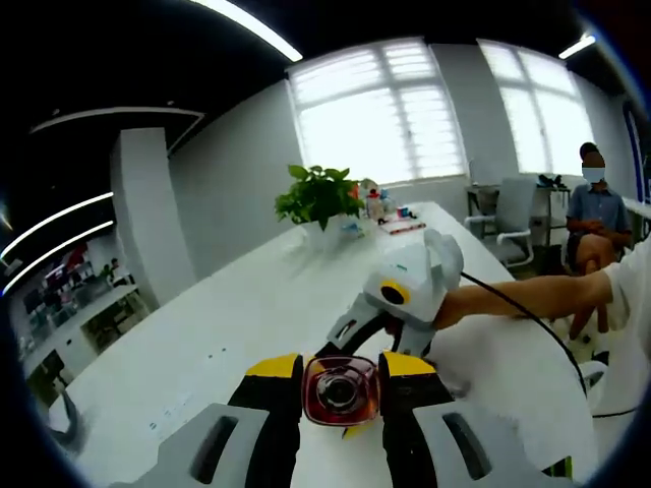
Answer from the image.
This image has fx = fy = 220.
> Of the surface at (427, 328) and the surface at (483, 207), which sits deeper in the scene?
The surface at (483, 207).
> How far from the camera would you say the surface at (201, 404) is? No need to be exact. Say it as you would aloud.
Two hundred thirteen millimetres.
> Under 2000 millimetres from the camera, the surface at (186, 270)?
No.
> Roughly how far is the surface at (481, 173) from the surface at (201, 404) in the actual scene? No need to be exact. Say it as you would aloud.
Two thousand four hundred seventy-eight millimetres.
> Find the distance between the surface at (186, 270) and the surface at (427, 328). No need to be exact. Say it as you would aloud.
Three thousand one hundred forty-eight millimetres.
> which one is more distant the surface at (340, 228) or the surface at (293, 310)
The surface at (340, 228).
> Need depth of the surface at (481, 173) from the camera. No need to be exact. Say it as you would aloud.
One thousand seven hundred three millimetres.
